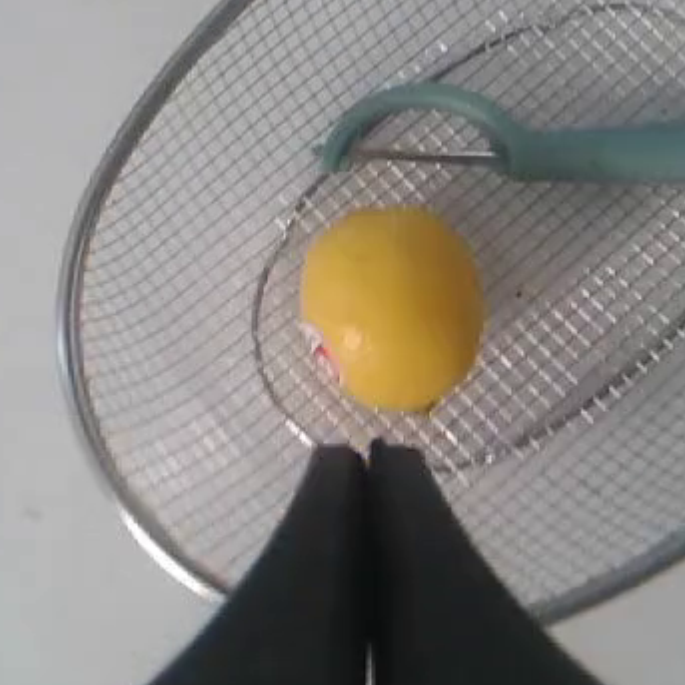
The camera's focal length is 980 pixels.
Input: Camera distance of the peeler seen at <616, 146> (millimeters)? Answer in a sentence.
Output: Along the camera's viewing axis, the peeler seen at <616, 146> is 332 millimeters out.
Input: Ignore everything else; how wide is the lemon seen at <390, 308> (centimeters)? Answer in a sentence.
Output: The width of the lemon seen at <390, 308> is 5.6 centimeters.
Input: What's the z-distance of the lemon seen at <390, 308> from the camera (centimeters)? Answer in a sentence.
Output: The estimated depth of the lemon seen at <390, 308> from the camera is 29.1 centimeters.
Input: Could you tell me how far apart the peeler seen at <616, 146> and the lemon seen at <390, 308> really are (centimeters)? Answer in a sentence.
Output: A string stretched from the peeler seen at <616, 146> to the lemon seen at <390, 308> would measure 10.2 centimeters.
